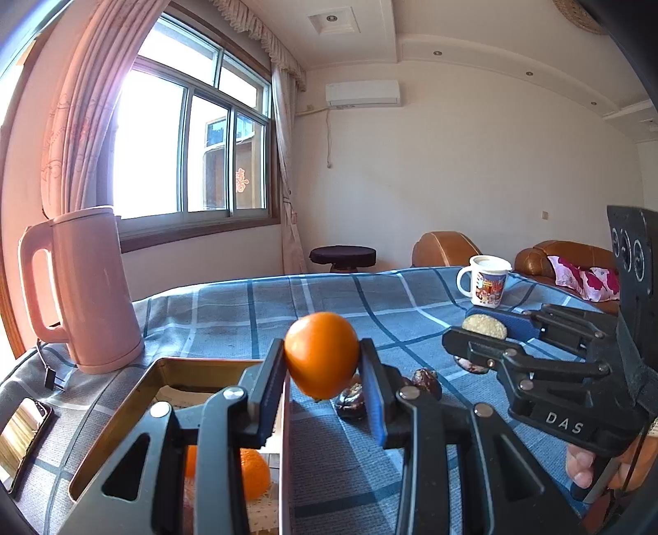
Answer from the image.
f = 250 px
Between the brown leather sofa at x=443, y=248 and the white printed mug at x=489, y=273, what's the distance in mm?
1026 millimeters

